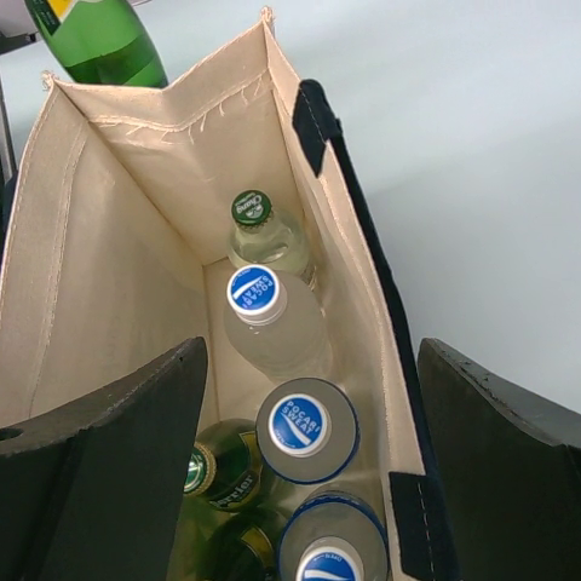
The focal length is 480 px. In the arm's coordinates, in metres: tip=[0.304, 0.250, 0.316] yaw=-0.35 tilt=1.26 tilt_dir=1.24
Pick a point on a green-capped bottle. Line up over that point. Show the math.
Green-capped bottle: at (268, 236)
Spot straight below the gripper: (325, 404)
Error right in the image ≈ -0.040 m
Error up in the image ≈ 0.119 m
Image right, in the arm's axes = (cos(yaw), sin(yaw)) = (cos(-0.35), sin(-0.35)) = (0.939, -0.343)
Image up, in the arm's axes = (-sin(yaw), cos(yaw)) = (0.343, 0.939)
Move = error right × image right + error up × image up = -0.040 × (0.939, -0.343) + 0.119 × (0.343, 0.939) = (0.003, 0.125) m
Goal = tip + move = (0.304, 0.250) + (0.003, 0.125) = (0.307, 0.375) m
Distance to move = √(0.003² + 0.125²) = 0.125 m
Lined up before the move (within 0.02 m)? 0.125 ≥ 0.02, so no
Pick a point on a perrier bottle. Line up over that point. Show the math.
Perrier bottle: at (228, 475)
Spot straight below the gripper: (325, 404)
Error right in the image ≈ -0.061 m
Error up in the image ≈ -0.037 m
Image right, in the arm's axes = (cos(yaw), sin(yaw)) = (cos(-0.35), sin(-0.35)) = (0.939, -0.343)
Image up, in the arm's axes = (-sin(yaw), cos(yaw)) = (0.343, 0.939)
Move = error right × image right + error up × image up = -0.061 × (0.939, -0.343) + (-0.037) × (0.343, 0.939) = (-0.070, -0.014) m
Goal = tip + move = (0.304, 0.250) + (-0.070, -0.014) = (0.234, 0.236) m
Distance to move = √((-0.070)² + (-0.014)²) = 0.071 m
Lined up before the move (within 0.02 m)? 0.071 ≥ 0.02, so no
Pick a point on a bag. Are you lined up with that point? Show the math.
Bag: at (118, 269)
Spot straight below the gripper: (325, 404)
Error right in the image ≈ -0.130 m
Error up in the image ≈ 0.085 m
Image right, in the arm's axes = (cos(yaw), sin(yaw)) = (cos(-0.35), sin(-0.35)) = (0.939, -0.343)
Image up, in the arm's axes = (-sin(yaw), cos(yaw)) = (0.343, 0.939)
Move = error right × image right + error up × image up = -0.130 × (0.939, -0.343) + 0.085 × (0.343, 0.939) = (-0.093, 0.124) m
Goal = tip + move = (0.304, 0.250) + (-0.093, 0.124) = (0.211, 0.374) m
Distance to move = √((-0.093)² + 0.124²) = 0.155 m
Lined up (within 0.02 m)? 0.155 ≥ 0.02, so no
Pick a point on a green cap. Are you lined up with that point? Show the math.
Green cap: at (252, 206)
Spot straight below the gripper: (325, 404)
Error right in the image ≈ -0.048 m
Error up in the image ≈ 0.132 m
Image right, in the arm's axes = (cos(yaw), sin(yaw)) = (cos(-0.35), sin(-0.35)) = (0.939, -0.343)
Image up, in the arm's axes = (-sin(yaw), cos(yaw)) = (0.343, 0.939)
Move = error right × image right + error up × image up = -0.048 × (0.939, -0.343) + 0.132 × (0.343, 0.939) = (0.000, 0.140) m
Goal = tip + move = (0.304, 0.250) + (0.000, 0.140) = (0.304, 0.390) m
Distance to move = √(0.000² + 0.140²) = 0.140 m
Lined up (within 0.02 m)? 0.140 ≥ 0.02, so no
